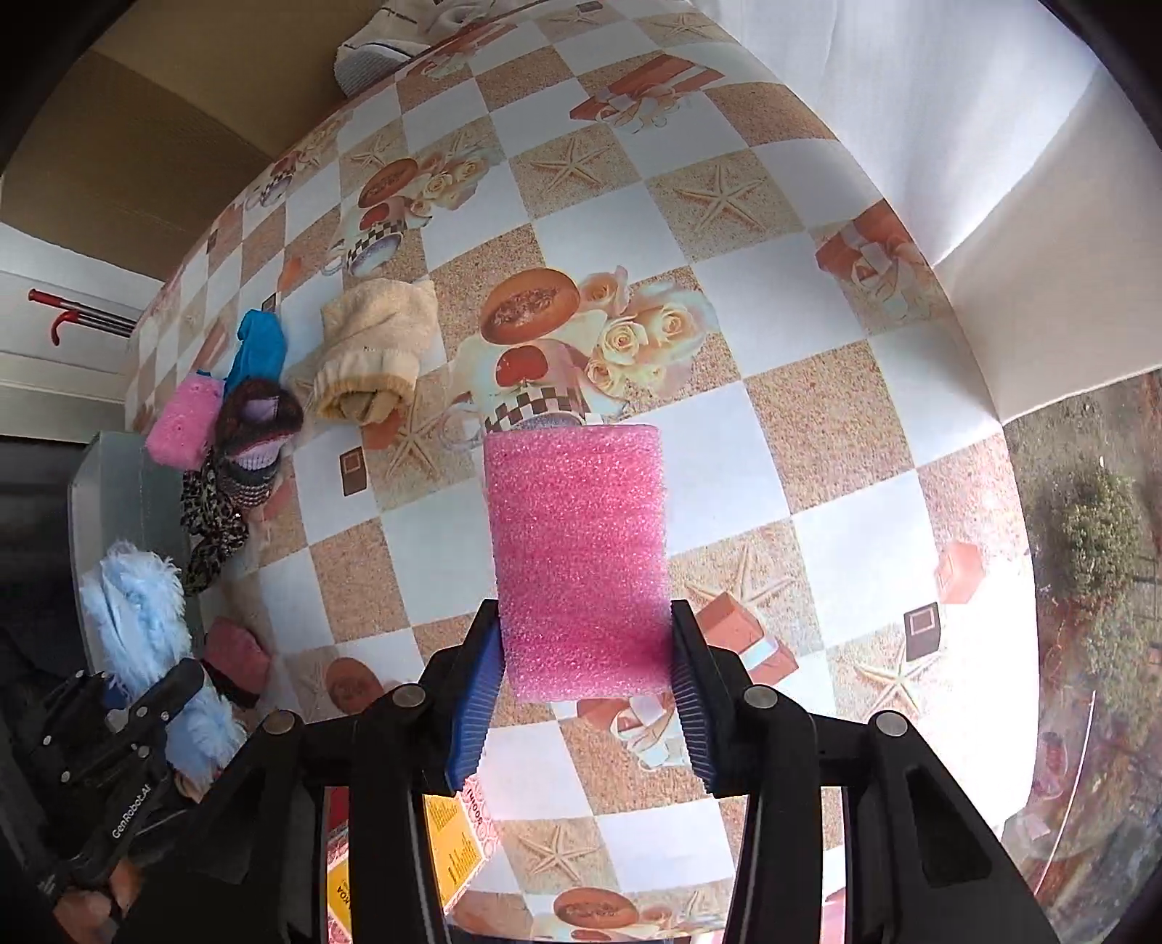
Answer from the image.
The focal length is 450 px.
I'm wondering whether the pink foam sponge at (579, 496) is less wide than 2 centimetres. (Y/N)
N
Check which of the blue cloth at (260, 355) and the pink foam sponge at (579, 496) is farther from the camera.
The blue cloth
